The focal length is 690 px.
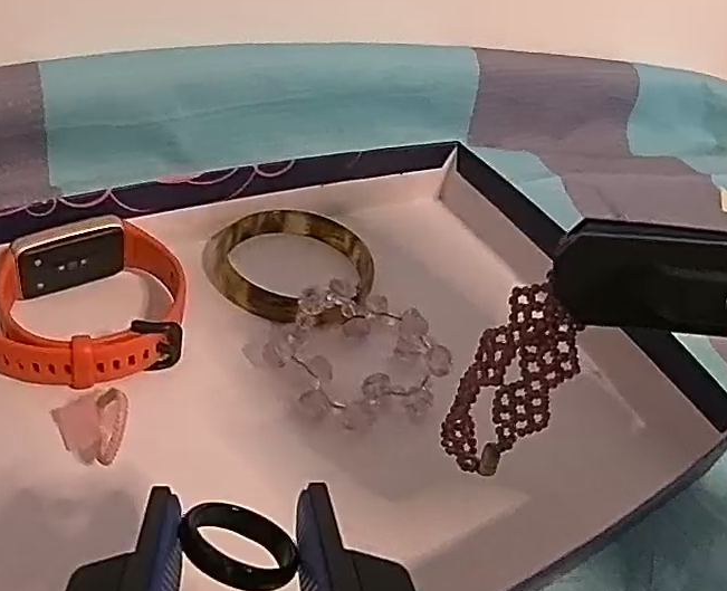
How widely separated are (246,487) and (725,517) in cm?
17.6

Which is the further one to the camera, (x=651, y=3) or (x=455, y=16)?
(x=651, y=3)

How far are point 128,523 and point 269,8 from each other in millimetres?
267

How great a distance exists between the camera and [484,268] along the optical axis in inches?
11.87

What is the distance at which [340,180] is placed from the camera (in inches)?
11.64

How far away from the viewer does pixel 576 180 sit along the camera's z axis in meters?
0.375

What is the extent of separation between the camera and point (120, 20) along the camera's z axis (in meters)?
0.296

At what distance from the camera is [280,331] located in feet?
0.780

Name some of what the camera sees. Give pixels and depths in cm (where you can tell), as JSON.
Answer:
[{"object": "orange watch", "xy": [89, 317], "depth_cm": 22.4}, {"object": "purple bracelet", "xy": [514, 384]}, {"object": "pink charm", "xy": [95, 429], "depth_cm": 18.7}, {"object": "brown bangle", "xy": [290, 278]}, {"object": "clear bracelet", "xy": [363, 362]}, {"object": "black ring", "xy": [237, 560]}]

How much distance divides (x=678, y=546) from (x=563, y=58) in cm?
34.7

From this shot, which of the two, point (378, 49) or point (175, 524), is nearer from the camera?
point (175, 524)

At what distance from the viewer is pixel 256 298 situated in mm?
243

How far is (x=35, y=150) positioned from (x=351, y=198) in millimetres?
148

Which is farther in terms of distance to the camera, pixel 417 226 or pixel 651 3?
pixel 651 3

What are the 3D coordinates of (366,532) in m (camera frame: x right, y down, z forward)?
(0.002, 0.067, 0.188)

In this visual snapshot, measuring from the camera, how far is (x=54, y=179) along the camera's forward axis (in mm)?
301

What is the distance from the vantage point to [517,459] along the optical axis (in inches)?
8.75

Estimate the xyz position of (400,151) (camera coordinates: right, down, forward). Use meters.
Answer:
(0.018, -0.065, 0.307)
